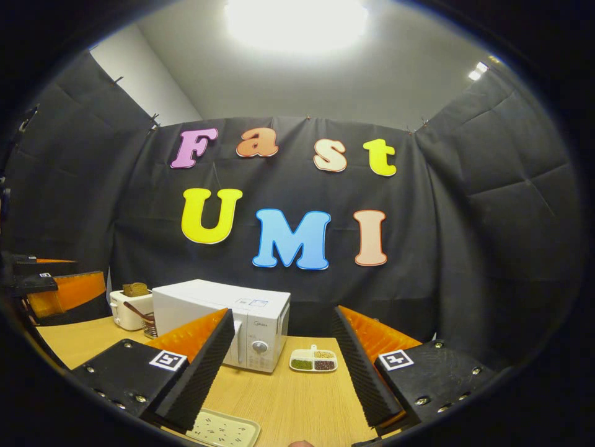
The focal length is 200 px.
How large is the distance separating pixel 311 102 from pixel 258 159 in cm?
171.5

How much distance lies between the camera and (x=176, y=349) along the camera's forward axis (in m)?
0.070

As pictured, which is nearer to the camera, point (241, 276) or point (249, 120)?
point (241, 276)

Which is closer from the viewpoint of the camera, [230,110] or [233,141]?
[233,141]

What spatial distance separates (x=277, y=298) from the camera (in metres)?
0.599

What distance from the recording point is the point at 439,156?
0.758 metres

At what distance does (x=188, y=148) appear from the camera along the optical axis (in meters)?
1.040

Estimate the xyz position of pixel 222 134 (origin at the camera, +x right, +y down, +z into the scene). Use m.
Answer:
(-0.460, -0.643, 1.077)

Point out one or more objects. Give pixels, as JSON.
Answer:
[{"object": "patterned tray", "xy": [224, 429]}, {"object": "cloth-walled wooden table", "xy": [282, 397]}]

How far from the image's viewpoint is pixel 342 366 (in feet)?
1.512

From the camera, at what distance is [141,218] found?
0.891m

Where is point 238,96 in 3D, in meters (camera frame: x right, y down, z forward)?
(-0.708, -1.849, 1.976)

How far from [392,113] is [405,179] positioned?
1721 mm

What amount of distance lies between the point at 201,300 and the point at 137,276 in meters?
0.725

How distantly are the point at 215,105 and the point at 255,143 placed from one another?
1.910 metres

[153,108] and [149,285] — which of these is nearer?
[149,285]

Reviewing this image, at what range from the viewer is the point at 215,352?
8.7cm

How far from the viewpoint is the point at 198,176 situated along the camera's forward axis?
98.3cm
